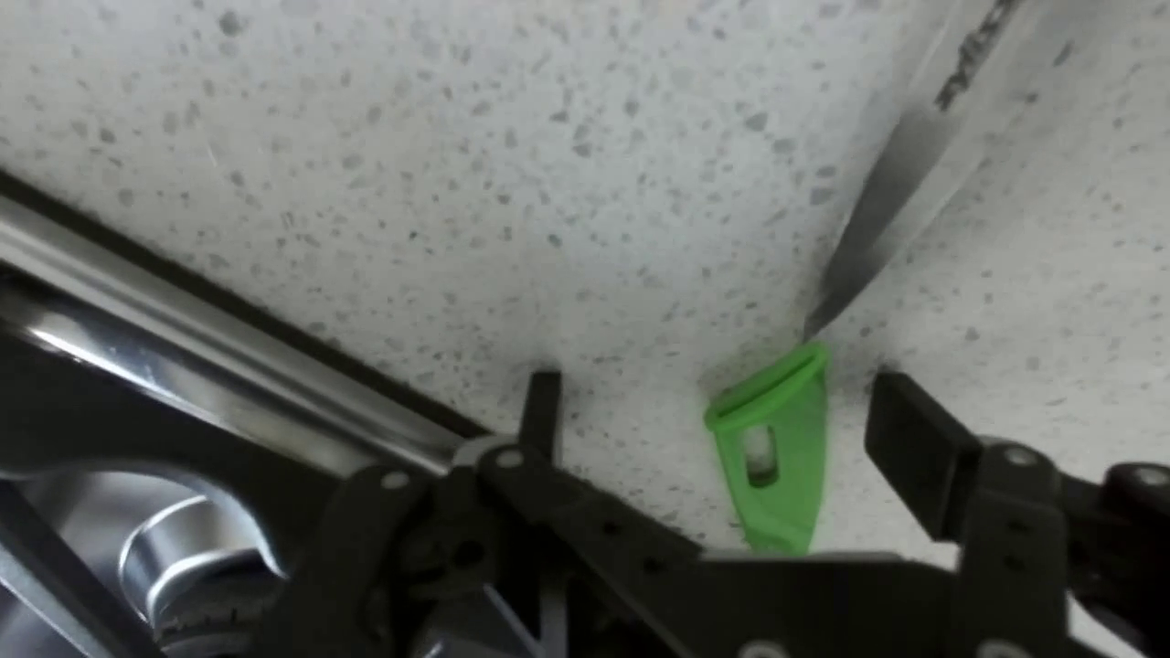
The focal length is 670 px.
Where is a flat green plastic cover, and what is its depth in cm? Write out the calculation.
Pixel: (801, 457)
Endpoints: (716, 448), (825, 448)
Span in the image = 825 - 716 = 109 px
True span: about 2.8 cm
Depth = focal length * true span / span in the image = 670 * 2.8 / 109 = 17.2 cm
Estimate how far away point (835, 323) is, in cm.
15.0
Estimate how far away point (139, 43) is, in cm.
11.0
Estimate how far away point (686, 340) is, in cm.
15.3
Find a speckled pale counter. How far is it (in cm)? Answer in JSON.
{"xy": [457, 183], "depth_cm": 12.7}
